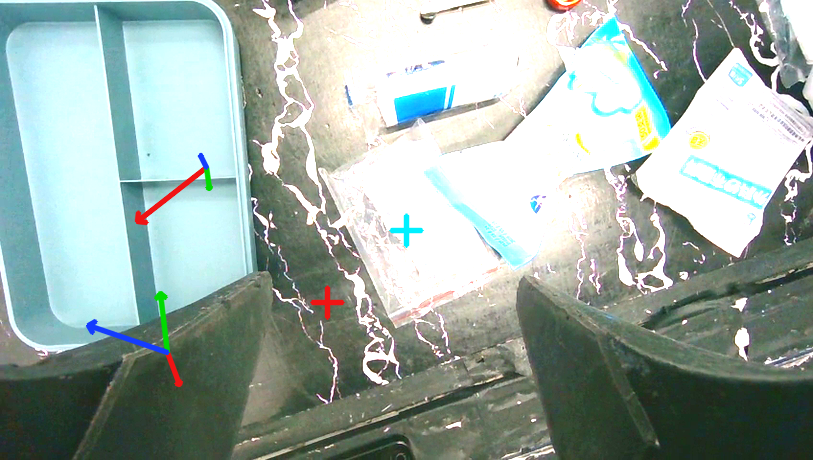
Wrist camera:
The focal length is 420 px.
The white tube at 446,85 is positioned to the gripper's right.
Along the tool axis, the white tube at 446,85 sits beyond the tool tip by 15.1cm.
